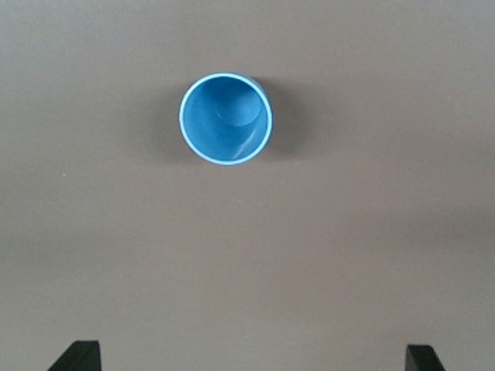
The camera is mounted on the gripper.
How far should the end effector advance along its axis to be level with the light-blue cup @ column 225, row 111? Approximately 39.5cm
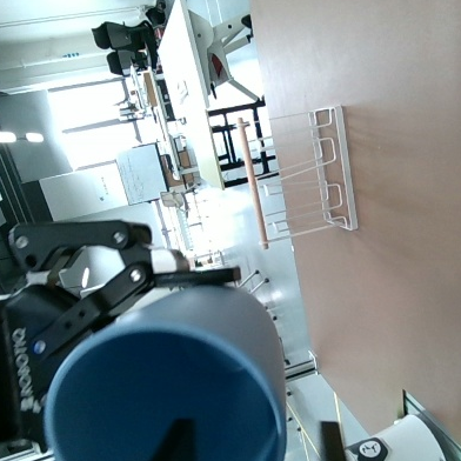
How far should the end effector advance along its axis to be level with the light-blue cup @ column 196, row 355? Approximately 6.0cm
